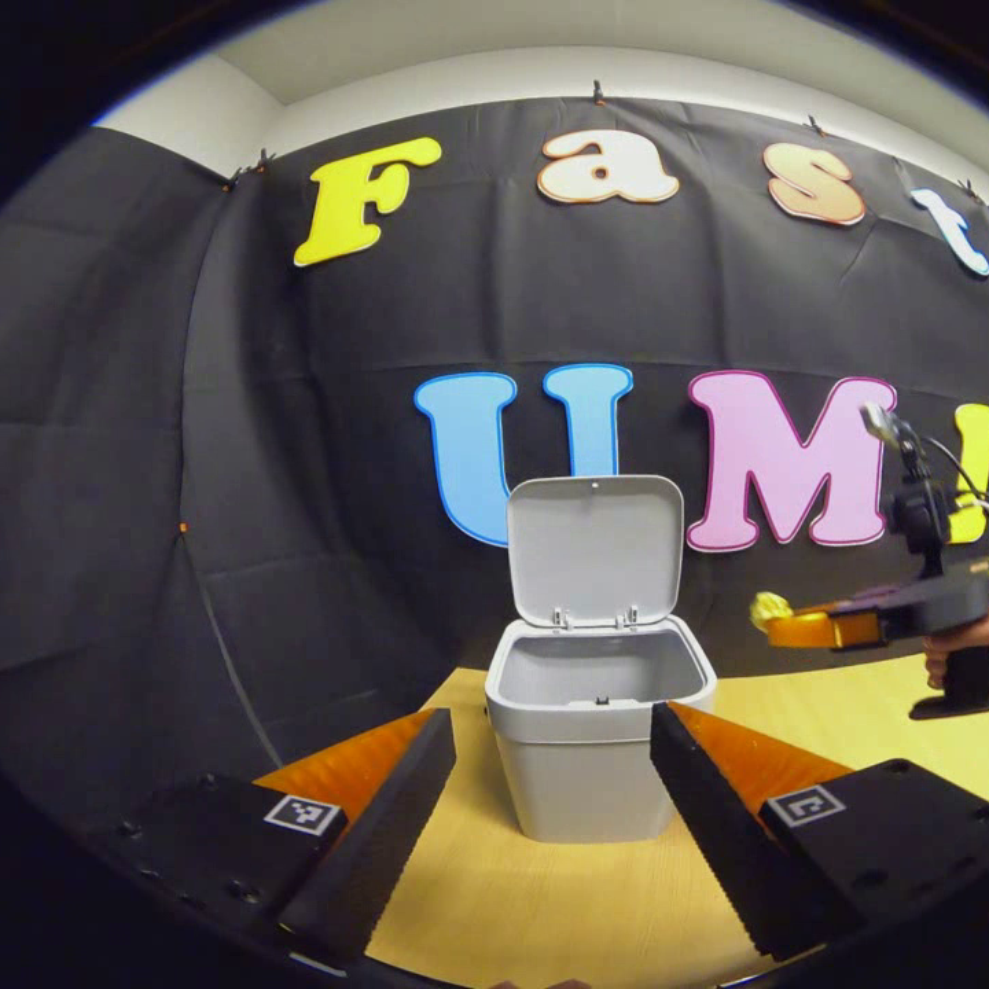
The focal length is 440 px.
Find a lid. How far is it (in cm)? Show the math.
Location: (594, 526)
Edge pixels: (508, 550), (681, 550)
Apparent size = 681 - 508 = 173 px
True size ≈ 19.7 cm
Depth = focal length · true size / apparent size = 440 · 19.7 / 173 = 50.1 cm
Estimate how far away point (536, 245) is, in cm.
57.5
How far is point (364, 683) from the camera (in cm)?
82.9
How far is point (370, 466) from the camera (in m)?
0.692
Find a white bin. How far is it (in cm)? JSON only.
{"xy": [599, 657], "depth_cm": 53.8}
